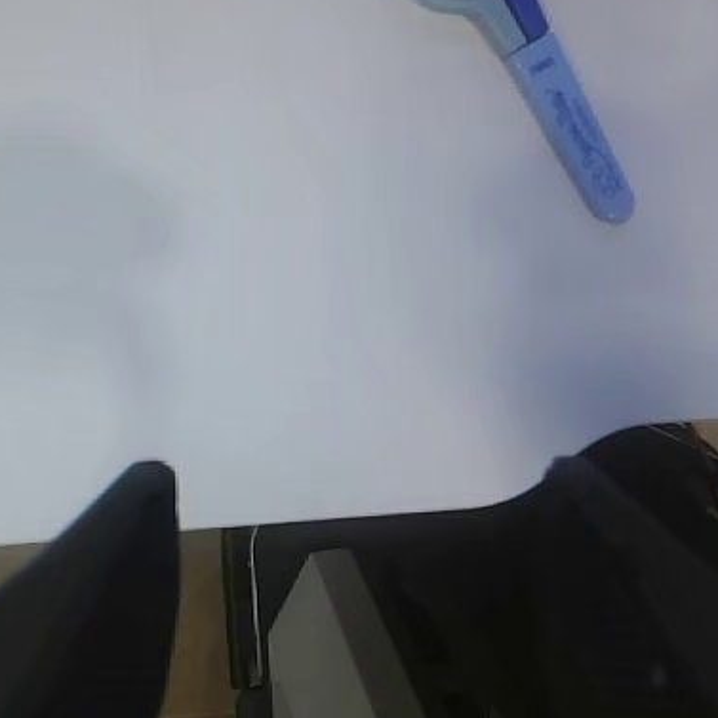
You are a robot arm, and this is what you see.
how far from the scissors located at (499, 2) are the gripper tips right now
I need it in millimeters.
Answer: About 237mm.
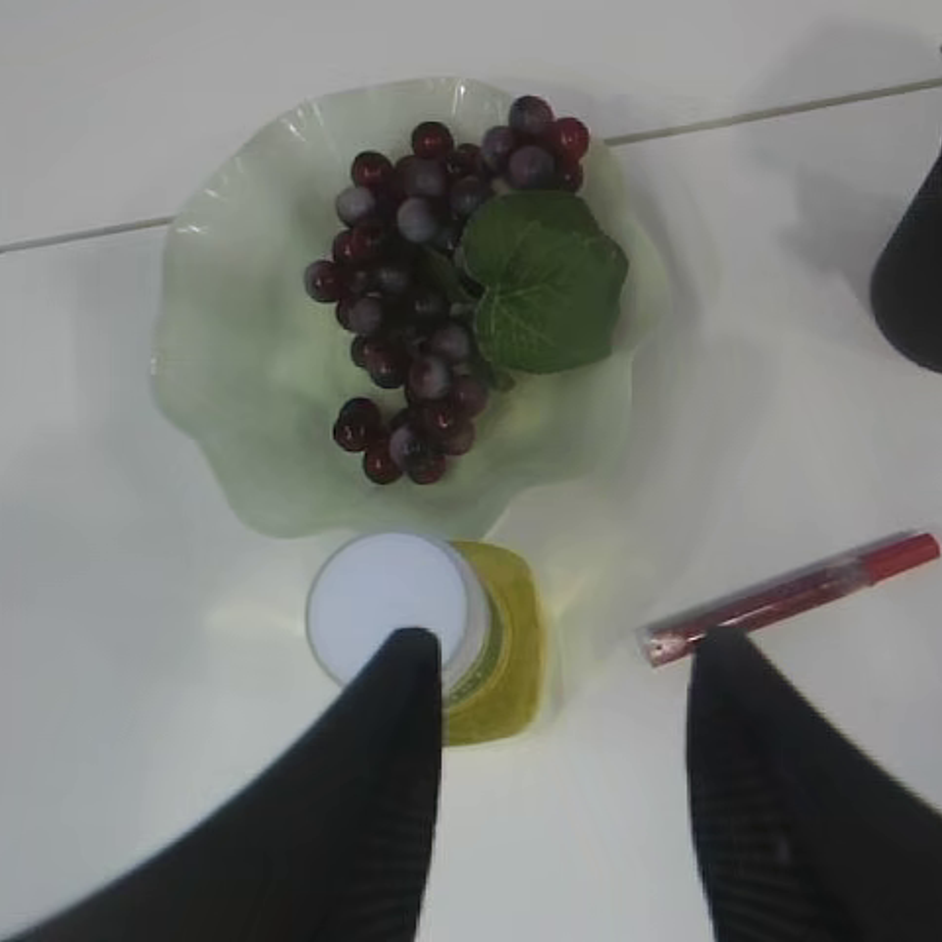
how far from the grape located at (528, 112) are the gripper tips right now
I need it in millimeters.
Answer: About 326mm.
